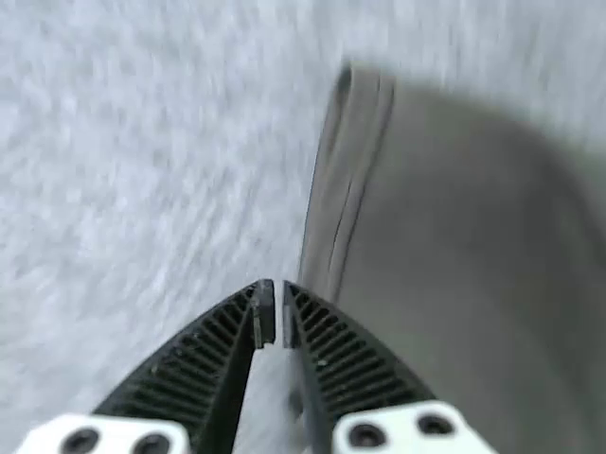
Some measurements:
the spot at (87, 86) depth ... 6.9 in
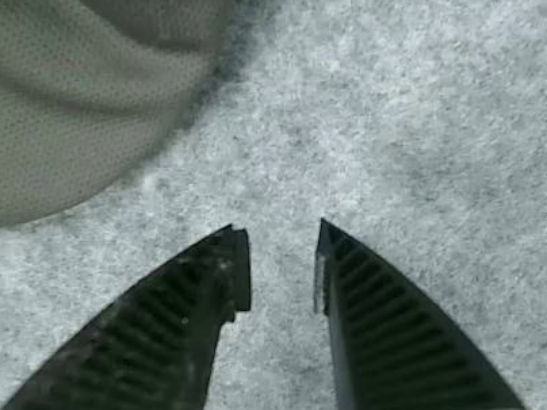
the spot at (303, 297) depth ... 7.3 in
